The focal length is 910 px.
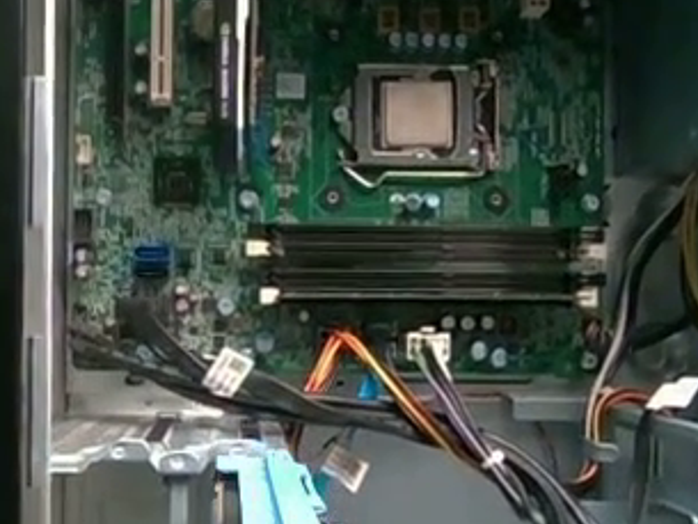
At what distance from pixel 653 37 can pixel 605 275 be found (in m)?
0.104

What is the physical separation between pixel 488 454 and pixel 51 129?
21.2 centimetres

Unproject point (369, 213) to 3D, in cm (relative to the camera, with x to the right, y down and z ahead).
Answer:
(0.9, -2.2, 42.2)

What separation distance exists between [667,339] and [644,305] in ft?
0.067

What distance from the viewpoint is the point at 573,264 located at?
422mm

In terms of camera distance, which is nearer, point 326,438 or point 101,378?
point 326,438

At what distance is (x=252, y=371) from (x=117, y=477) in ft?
0.376

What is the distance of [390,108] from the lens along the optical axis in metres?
0.421

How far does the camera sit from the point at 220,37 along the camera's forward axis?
348mm

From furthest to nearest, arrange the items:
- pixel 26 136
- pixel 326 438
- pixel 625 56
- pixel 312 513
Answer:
pixel 625 56
pixel 326 438
pixel 26 136
pixel 312 513

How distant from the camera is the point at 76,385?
1.342 feet

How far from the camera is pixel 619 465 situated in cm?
41.0

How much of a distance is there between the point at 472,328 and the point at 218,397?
4.95 inches

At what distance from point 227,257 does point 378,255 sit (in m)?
0.068

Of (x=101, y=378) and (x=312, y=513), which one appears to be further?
(x=101, y=378)

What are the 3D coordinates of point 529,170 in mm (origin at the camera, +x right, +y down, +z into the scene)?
(82, -42, 433)

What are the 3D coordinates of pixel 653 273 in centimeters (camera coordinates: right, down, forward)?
(14.0, 0.6, 44.3)

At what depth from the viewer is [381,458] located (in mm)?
437

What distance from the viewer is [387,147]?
1.378ft

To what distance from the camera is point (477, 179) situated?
1.406ft

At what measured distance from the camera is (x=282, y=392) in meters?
0.344

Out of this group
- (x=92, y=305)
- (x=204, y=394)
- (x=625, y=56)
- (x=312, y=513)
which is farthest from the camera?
(x=625, y=56)

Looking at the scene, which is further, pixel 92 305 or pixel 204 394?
pixel 92 305
